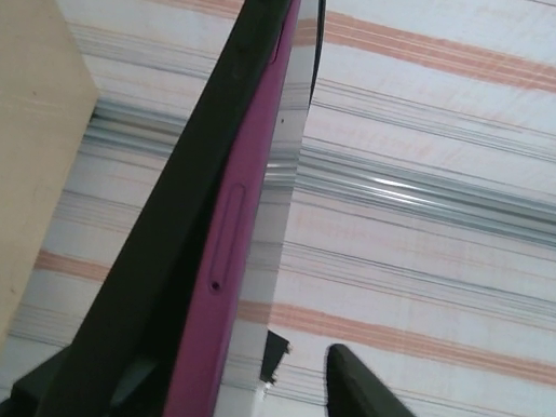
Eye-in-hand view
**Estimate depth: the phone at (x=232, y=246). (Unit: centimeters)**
~7.0 cm.

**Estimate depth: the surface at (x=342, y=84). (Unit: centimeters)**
~54.8 cm.

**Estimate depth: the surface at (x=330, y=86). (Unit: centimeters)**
~55.5 cm.

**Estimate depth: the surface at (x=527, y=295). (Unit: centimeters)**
~73.8 cm.

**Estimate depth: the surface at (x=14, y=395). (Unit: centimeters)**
~13.9 cm.

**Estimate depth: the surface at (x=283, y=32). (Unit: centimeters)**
~8.4 cm.

